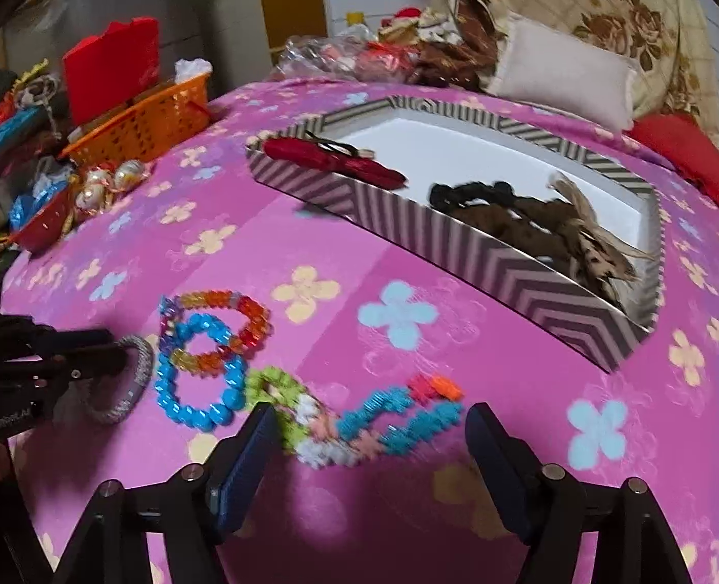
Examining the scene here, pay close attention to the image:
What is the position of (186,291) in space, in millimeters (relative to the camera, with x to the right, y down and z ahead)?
(-115, -3, 189)

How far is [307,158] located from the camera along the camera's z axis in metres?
0.186

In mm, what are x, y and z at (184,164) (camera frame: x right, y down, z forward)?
(-247, -189, 375)

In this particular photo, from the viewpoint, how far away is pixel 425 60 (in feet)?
2.319

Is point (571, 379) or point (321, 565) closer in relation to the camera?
point (321, 565)

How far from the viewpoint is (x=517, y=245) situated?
15.9 centimetres

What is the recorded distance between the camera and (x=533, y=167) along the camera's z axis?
0.267m

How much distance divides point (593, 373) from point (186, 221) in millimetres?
324

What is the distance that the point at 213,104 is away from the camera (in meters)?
0.601

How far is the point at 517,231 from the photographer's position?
0.526 feet

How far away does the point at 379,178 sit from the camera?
233 mm

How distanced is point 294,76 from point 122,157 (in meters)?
0.557

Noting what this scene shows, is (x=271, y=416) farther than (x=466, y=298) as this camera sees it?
No

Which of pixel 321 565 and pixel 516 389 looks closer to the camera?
pixel 321 565

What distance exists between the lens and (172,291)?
19.1 cm

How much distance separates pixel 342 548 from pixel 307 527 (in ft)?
0.050

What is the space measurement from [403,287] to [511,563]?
143mm
